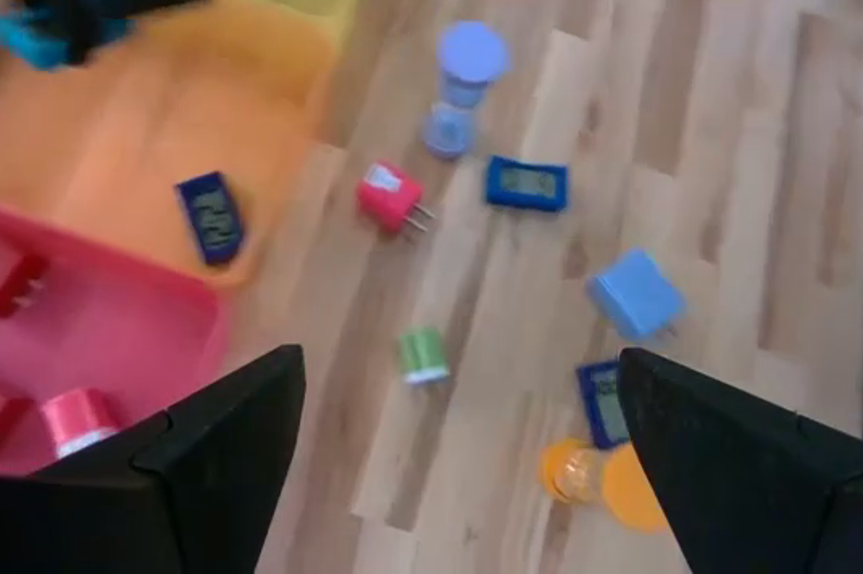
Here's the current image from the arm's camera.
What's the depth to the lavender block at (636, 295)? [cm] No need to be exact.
About 38 centimetres.
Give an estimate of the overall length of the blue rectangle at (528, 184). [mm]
About 66 millimetres.
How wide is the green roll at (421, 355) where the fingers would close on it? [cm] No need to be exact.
About 3 centimetres.
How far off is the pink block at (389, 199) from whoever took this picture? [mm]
About 365 millimetres.
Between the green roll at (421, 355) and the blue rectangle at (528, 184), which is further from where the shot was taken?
The blue rectangle.
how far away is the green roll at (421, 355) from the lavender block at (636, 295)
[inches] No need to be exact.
About 6 inches.
